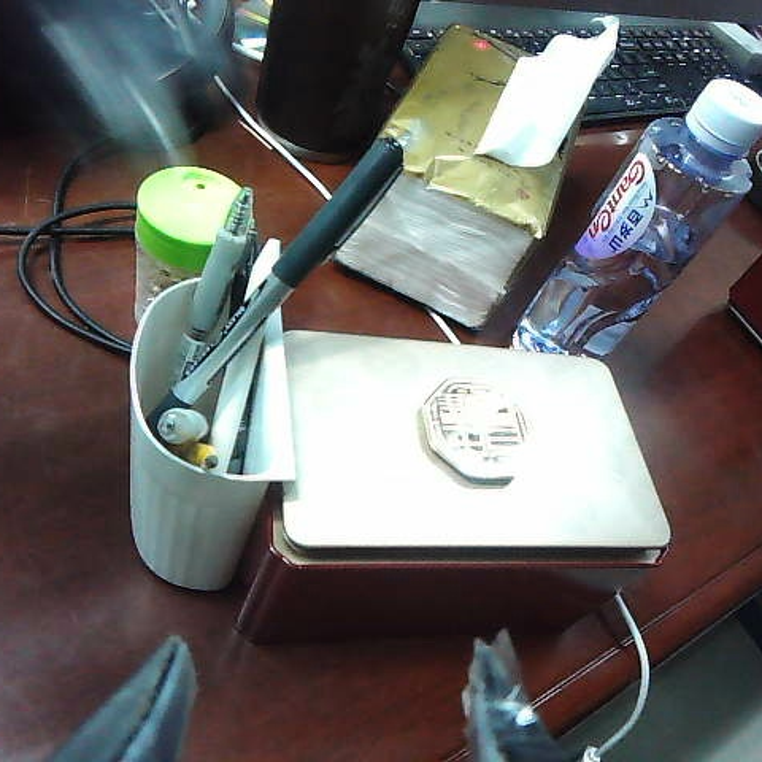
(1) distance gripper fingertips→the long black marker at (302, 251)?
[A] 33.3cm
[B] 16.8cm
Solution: [B]
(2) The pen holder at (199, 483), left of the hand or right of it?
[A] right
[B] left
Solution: [B]
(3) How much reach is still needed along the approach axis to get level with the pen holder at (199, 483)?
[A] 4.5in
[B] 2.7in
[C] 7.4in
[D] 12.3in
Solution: [A]
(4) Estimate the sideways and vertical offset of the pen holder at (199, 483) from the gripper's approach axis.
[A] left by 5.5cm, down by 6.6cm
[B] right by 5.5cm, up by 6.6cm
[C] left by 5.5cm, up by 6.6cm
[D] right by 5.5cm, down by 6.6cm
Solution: [A]
